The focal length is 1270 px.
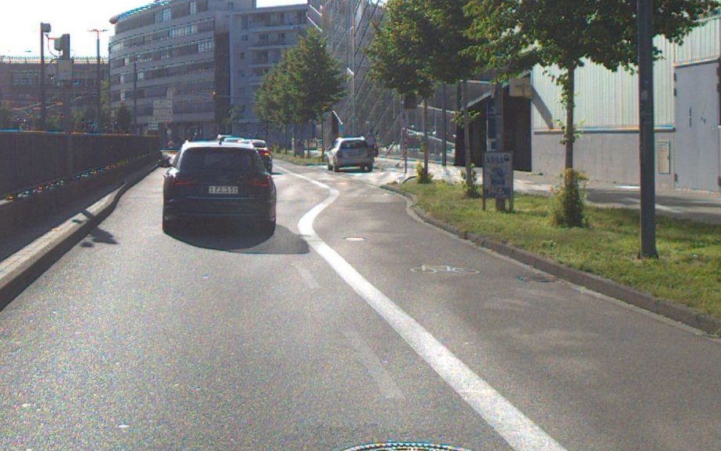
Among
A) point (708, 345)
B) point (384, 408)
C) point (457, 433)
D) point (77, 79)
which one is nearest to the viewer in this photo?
point (457, 433)

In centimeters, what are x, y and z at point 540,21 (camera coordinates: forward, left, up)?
(2011, -282, 305)

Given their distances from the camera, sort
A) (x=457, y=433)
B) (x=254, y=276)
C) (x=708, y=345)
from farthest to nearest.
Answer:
1. (x=254, y=276)
2. (x=708, y=345)
3. (x=457, y=433)

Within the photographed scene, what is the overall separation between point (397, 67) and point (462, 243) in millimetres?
20197

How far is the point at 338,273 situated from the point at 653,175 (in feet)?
62.4

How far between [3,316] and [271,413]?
169 inches

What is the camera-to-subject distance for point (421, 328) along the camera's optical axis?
10578mm

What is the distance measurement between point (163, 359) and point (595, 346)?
3251 mm

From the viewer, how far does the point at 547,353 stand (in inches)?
370

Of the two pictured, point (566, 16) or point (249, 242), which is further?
point (566, 16)

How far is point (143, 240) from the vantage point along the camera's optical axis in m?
18.6

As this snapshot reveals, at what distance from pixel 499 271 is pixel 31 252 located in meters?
5.56

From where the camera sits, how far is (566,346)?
978 cm

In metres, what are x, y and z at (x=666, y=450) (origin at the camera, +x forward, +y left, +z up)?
(6.56, -1.50, -1.05)

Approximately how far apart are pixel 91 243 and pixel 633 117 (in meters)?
19.2

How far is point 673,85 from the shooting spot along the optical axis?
3051 cm

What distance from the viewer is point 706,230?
18.6 meters

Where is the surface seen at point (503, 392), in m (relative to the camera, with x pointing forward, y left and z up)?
(7.94, -0.86, -0.96)

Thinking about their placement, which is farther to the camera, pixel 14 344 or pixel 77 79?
pixel 77 79

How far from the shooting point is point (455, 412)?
732 cm

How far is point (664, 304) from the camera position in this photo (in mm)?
12121

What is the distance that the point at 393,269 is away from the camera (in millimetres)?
15291

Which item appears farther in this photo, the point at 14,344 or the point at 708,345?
the point at 708,345
